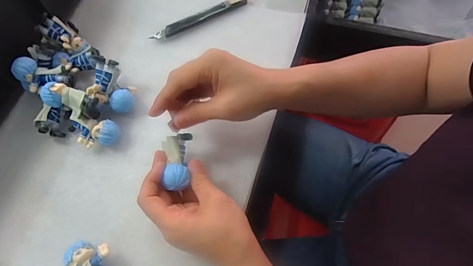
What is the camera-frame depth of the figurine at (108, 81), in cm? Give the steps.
Opposite edges: (113, 59), (114, 111)
Actual size across the line of sight ~ 6.1 cm
Size in pixels = sqrt((114 - 113)**2 + (111 - 59)**2) = 52 px
Focal length ~ 290 px
Depth = focal length * actual size / size in pixels = 290 * 6.1 / 52 = 34.0 cm
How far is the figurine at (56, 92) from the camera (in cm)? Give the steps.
Opposite edges: (39, 91), (97, 108)
Actual size across the line of sight ~ 6.6 cm
Size in pixels = sqrt((97 - 39)**2 + (108 - 91)**2) = 60 px
Depth = focal length * actual size / size in pixels = 290 * 6.6 / 60 = 31.9 cm
